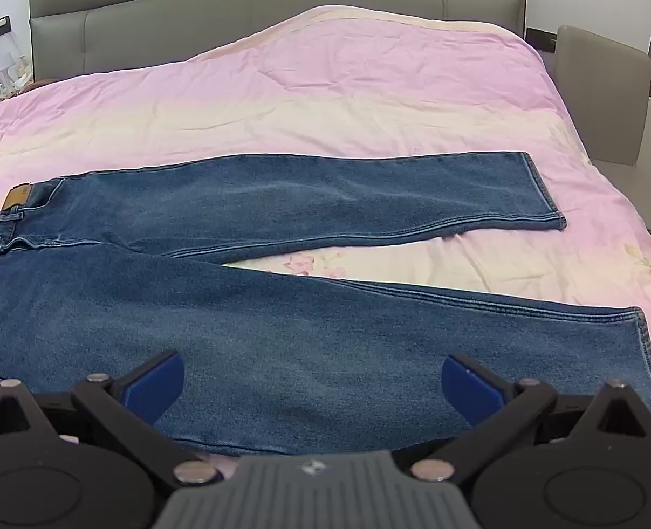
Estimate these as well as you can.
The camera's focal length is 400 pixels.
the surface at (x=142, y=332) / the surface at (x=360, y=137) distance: 47.4 cm
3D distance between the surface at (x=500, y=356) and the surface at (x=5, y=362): 52.9 cm
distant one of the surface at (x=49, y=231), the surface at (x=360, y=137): the surface at (x=360, y=137)
